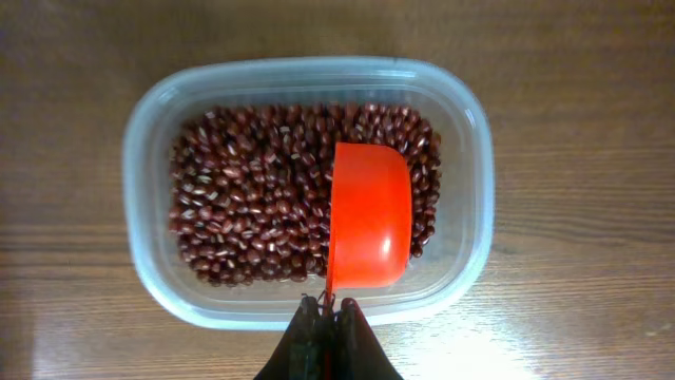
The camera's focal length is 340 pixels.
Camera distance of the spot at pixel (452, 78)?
146 mm

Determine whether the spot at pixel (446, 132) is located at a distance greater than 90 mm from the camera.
yes

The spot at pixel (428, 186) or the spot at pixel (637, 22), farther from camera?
the spot at pixel (637, 22)

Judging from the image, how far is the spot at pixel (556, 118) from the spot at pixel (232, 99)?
205 mm

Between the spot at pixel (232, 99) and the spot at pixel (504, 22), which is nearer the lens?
the spot at pixel (232, 99)

